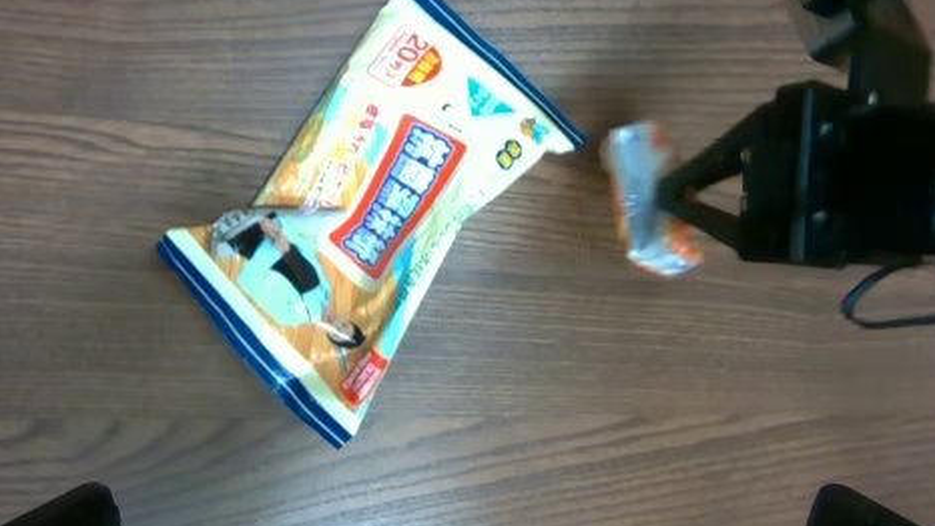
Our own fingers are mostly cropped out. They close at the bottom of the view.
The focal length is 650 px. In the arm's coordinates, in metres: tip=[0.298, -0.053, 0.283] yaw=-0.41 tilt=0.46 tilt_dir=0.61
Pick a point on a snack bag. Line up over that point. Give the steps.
Snack bag: pixel (307, 270)
Spot straight below the gripper: (326, 326)
Gap right in the picture: about -0.008 m
Gap up in the picture: about 0.028 m
Picture right, in the arm's axes = (cos(yaw), sin(yaw)) = (cos(-0.41), sin(-0.41)) = (0.917, -0.399)
Picture up, in the arm's axes = (-sin(yaw), cos(yaw)) = (0.399, 0.917)
Move = gap right * picture right + gap up * picture up = -0.008 * (0.917, -0.399) + 0.028 * (0.399, 0.917) = (0.004, 0.029) m
New position = tip + move = (0.298, -0.053) + (0.004, 0.029) = (0.302, -0.024) m
Length of the move = sqrt(0.004^2 + 0.029^2) = 0.029 m
Already lined up (within 0.02 m)? 0.029 >= 0.02, so no
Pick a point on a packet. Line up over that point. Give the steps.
Packet: pixel (655, 235)
Spot straight below the gripper: (326, 326)
Gap right in the picture: about 0.172 m
Gap up in the picture: about 0.048 m
Picture right, in the arm's axes = (cos(yaw), sin(yaw)) = (cos(-0.41), sin(-0.41)) = (0.917, -0.399)
Picture up, in the arm's axes = (-sin(yaw), cos(yaw)) = (0.399, 0.917)
Move = gap right * picture right + gap up * picture up = 0.172 * (0.917, -0.399) + 0.048 * (0.399, 0.917) = (0.177, -0.025) m
New position = tip + move = (0.298, -0.053) + (0.177, -0.025) = (0.475, -0.078) m
Length of the move = sqrt(0.177^2 + (-0.025)^2) = 0.179 m
Already lined up (within 0.02 m)? 0.179 >= 0.02, so no
